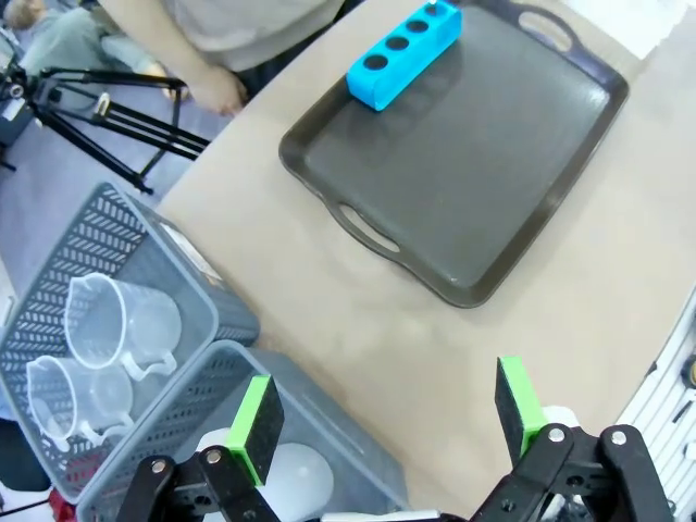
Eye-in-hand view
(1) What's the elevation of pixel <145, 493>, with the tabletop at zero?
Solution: 0.339 m.
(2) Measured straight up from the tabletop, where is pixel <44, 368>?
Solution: 0.111 m.
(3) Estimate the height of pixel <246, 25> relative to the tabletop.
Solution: 0.021 m.
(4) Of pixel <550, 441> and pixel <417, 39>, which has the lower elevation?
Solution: Pixel <417, 39>.
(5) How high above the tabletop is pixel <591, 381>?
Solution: 0.000 m.
